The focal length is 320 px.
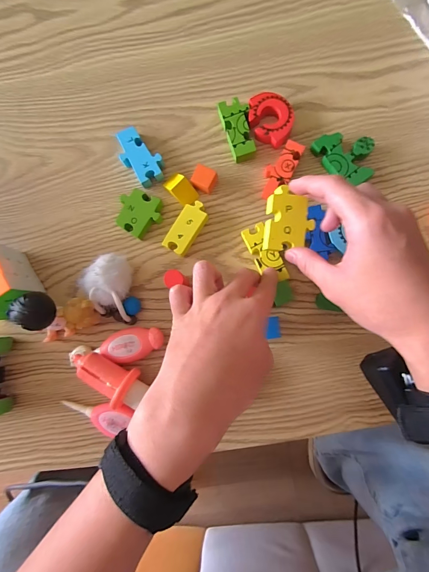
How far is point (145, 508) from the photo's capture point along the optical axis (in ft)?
0.61

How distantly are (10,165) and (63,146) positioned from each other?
0.208ft

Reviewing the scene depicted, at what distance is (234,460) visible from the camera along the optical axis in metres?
0.72

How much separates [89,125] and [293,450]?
0.73 metres

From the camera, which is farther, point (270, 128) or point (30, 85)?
point (30, 85)

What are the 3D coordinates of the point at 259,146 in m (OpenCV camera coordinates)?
(0.049, -0.151, 0.352)

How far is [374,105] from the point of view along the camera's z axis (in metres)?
0.35

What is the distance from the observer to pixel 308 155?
346 mm

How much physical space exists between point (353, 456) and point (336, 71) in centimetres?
54.4

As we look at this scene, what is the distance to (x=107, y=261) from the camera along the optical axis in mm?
310

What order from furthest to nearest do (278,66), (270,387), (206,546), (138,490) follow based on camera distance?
(206,546), (278,66), (270,387), (138,490)

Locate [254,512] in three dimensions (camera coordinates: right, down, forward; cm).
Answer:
(8.8, 50.0, 71.3)

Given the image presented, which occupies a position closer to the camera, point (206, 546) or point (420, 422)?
point (420, 422)

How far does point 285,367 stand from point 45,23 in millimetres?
481

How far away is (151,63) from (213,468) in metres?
0.74

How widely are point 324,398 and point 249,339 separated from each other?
147mm

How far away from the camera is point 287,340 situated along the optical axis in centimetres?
33.2

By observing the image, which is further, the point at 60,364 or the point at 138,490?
the point at 60,364

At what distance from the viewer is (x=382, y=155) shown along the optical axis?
0.34 m

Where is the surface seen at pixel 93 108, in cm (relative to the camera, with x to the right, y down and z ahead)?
(-13.6, -19.9, 36.4)

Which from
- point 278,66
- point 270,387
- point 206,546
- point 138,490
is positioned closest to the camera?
point 138,490

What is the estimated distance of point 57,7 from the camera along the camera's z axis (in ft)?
1.26

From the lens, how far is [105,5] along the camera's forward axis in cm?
37.9
